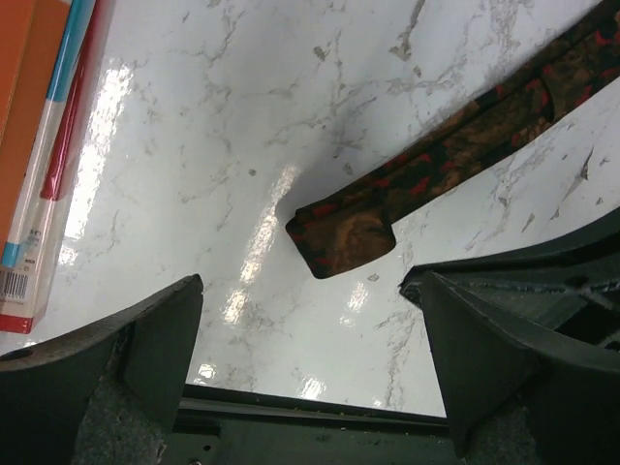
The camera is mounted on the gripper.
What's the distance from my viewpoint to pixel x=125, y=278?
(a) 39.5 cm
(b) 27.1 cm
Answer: b
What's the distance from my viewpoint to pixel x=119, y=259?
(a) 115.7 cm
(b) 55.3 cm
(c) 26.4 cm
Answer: c
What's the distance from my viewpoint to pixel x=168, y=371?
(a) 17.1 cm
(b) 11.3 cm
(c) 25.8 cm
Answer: b
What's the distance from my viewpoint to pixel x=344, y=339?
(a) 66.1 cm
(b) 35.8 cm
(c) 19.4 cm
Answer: b
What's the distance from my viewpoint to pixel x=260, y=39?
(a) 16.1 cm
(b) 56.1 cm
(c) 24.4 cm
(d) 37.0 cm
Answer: c
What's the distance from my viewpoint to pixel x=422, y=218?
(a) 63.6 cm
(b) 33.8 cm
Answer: b
